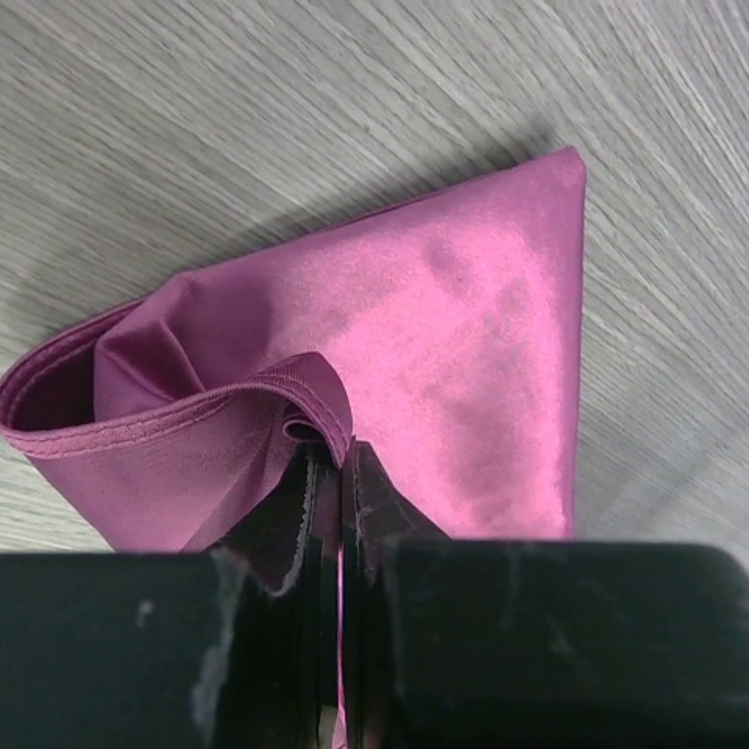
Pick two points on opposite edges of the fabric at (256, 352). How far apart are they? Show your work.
True size ≈ 16.8 cm
Endpoints: (19, 361), (579, 342)
Apparent size = √((579 − 19)² + (361 − 342)²) = 560 px
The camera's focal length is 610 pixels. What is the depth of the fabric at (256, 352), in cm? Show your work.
Distance from the camera = focal length × true size / apparent size = 610 × 16.8 / 560 = 18.3 cm
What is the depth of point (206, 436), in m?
0.155
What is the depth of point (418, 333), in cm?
19.0
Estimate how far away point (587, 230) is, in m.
0.198
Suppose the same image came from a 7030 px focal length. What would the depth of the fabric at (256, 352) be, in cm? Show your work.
Distance from the camera = focal length × true size / apparent size = 7030 × 16.8 / 560 = 210.9 cm
